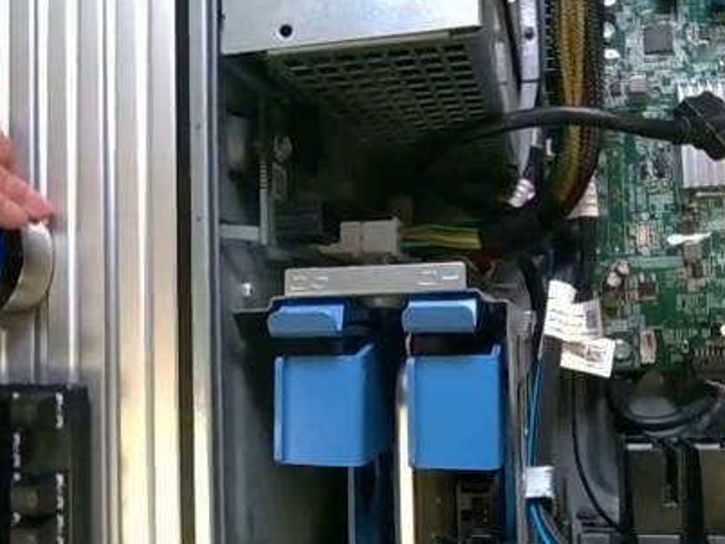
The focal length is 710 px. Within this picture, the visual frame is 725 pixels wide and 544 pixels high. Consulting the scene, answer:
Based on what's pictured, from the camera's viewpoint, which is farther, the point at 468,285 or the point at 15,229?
the point at 15,229

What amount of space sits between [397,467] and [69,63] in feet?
1.04

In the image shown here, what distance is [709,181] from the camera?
27.1cm

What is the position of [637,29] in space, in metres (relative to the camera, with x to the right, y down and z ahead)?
(0.115, -0.102, 0.291)

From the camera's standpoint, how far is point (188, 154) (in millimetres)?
171

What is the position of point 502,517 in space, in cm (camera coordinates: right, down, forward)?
(3.3, 5.8, 16.3)

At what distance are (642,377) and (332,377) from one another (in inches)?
6.64

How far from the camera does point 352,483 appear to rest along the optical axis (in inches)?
7.47

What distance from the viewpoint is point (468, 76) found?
0.617 ft

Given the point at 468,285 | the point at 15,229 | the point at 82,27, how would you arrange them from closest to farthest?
the point at 468,285 < the point at 15,229 < the point at 82,27

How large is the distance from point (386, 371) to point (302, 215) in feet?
0.16

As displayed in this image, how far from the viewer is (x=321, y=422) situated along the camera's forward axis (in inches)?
6.70

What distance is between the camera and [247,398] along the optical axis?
0.18 metres

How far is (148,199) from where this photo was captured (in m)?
0.37

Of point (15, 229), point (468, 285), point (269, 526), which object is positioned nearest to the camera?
point (468, 285)

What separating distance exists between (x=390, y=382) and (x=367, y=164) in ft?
0.30

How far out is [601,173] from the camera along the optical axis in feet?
0.95

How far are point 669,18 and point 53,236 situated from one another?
317 mm

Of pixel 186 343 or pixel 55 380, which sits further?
pixel 55 380

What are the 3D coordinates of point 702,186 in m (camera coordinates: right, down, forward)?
(0.136, -0.034, 0.273)

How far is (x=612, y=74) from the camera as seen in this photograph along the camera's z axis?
0.29 m

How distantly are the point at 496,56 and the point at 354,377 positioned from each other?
0.09 meters

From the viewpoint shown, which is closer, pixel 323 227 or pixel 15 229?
pixel 323 227
